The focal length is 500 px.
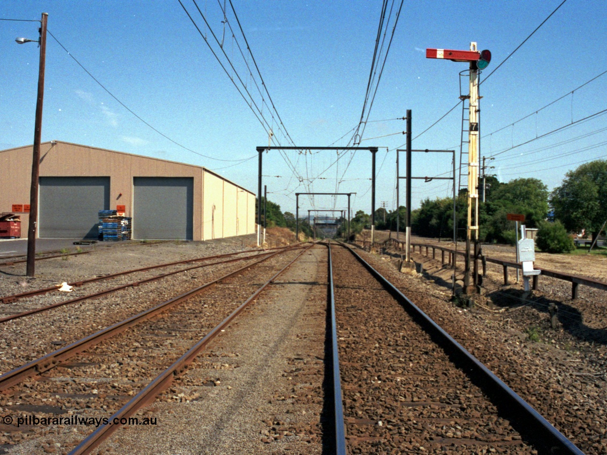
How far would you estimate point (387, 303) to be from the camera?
40.6ft

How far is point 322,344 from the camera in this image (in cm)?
797

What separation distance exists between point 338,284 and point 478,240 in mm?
4575

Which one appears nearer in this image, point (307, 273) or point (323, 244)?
point (307, 273)

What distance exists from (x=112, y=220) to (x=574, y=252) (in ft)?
124

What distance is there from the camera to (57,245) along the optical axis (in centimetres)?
3334

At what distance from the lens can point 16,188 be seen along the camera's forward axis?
1688 inches

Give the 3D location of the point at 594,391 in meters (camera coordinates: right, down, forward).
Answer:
(3.67, 2.07, 6.25)

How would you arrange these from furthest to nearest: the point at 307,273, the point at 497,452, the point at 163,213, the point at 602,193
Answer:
1. the point at 602,193
2. the point at 163,213
3. the point at 307,273
4. the point at 497,452

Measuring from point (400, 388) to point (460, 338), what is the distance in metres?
3.15

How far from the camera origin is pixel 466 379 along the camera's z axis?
20.3ft

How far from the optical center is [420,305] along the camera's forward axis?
12.3m

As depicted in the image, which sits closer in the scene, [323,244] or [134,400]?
[134,400]

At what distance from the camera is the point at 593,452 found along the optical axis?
4.22 meters

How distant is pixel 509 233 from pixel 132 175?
3545 cm

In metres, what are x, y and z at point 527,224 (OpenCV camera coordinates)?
(25.06, -0.29, 55.71)

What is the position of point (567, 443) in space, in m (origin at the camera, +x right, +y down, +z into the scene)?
(2.12, 1.74, 3.98)

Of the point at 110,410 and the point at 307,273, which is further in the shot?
the point at 307,273

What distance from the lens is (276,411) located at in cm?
511

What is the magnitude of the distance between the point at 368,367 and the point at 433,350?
1.53m

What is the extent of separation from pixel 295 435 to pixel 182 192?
40867 millimetres

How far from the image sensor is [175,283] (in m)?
16.1

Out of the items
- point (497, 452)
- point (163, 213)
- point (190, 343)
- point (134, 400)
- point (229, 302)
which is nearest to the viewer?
point (497, 452)
